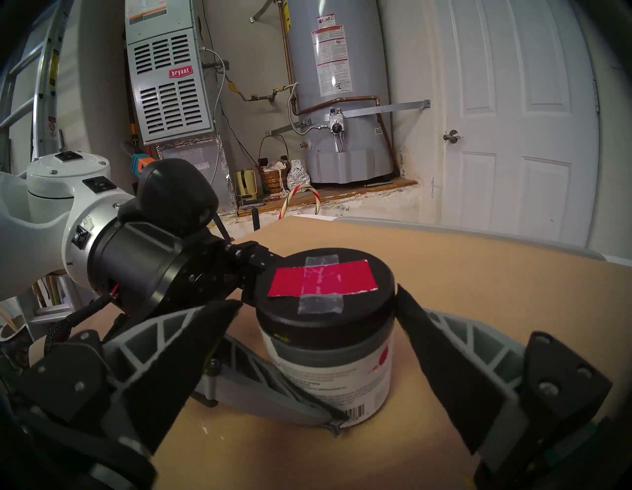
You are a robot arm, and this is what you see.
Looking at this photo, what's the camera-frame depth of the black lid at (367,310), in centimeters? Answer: About 10.1 centimeters
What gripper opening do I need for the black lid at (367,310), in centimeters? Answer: About 6.6 centimeters
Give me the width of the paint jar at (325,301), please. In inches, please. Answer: About 2.4 inches
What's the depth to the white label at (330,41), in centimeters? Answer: About 123.1 centimeters
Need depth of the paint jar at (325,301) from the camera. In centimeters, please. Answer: About 10.8 centimeters
